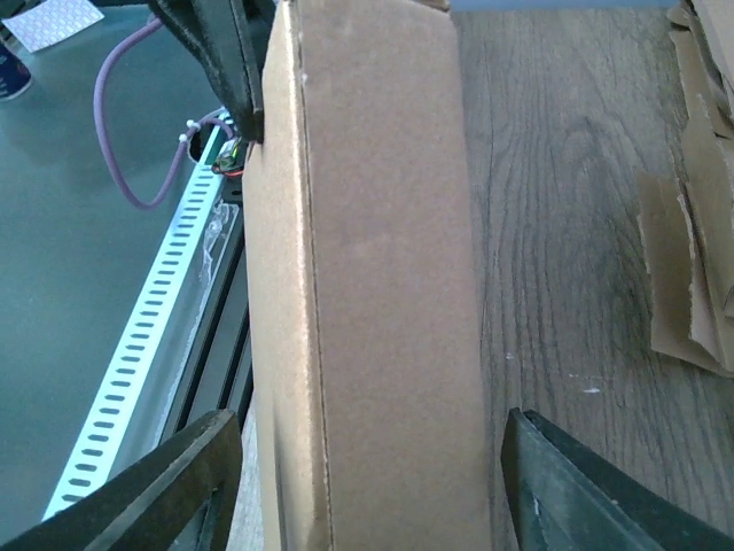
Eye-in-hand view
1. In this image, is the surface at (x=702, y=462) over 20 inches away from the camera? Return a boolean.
False
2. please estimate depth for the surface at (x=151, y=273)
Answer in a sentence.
The camera is separated from the surface at (x=151, y=273) by 17.0 inches.
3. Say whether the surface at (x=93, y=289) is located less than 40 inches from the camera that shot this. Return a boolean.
True
